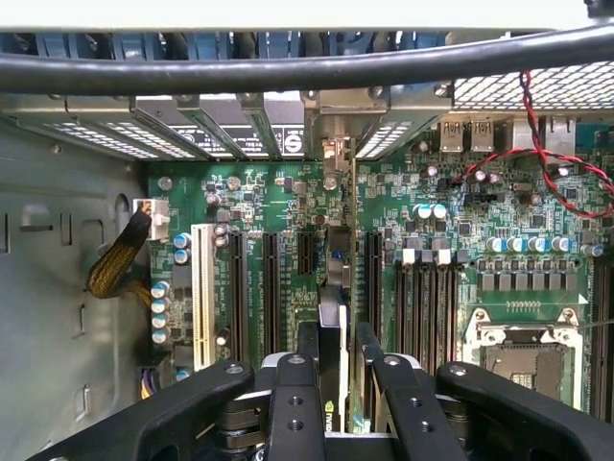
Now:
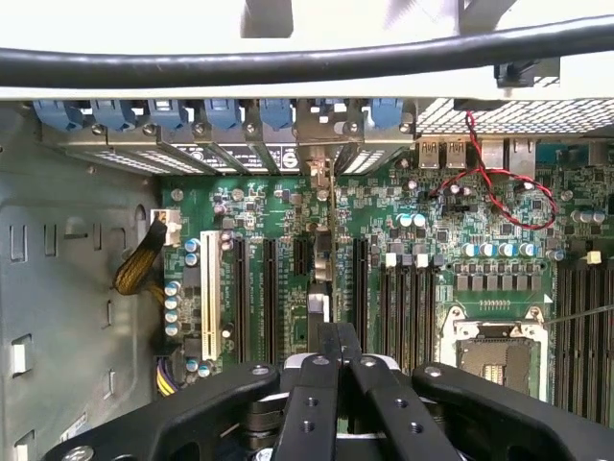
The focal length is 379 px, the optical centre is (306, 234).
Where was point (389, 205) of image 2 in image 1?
[405, 194]
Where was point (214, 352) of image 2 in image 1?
[207, 362]
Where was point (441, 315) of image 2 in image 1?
[464, 318]
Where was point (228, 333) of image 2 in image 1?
[224, 340]
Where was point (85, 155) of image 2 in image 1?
[45, 128]
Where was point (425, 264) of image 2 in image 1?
[447, 261]
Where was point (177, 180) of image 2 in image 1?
[166, 166]
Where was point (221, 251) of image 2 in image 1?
[214, 247]
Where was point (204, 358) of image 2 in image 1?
[197, 369]
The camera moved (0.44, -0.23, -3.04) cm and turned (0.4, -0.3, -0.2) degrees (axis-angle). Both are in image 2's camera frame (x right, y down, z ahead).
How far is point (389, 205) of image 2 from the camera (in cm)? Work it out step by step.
Match in image 1: (405, 194)
Lens distortion: small
Corrected for the turn = (405, 194) rotated by (-0.4, 0.3, 0.2) degrees = (407, 197)
Shift in x = 407 − 389 = 18 px
Pixels from centre = 407 − 306 = 101 px
Depth = (focal length × move right − pixels from centre × move ahead) / shift = (379 × 0.44 − 101 × (-3.04)) / 18 = (166.76 − (-307.04)) / 18 = 473.8 / 18 = 26.3 cm
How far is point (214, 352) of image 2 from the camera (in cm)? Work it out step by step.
Match in image 1: (207, 362)
Lens distortion: small
Corrected for the turn = (207, 362) rotated by (-0.4, 0.3, 0.2) degrees = (208, 364)
Shift in y = 364 − 352 = 12 px
Pixels from centre = 364 − 234 = 130 px
Depth = (focal length × move down − pixels from centre × move ahead) / shift = (379 × (-0.23) − 130 × (-3.04)) / 12 = (-87.17 − (-395.2)) / 12 = 308.03 / 12 = 25.7 cm
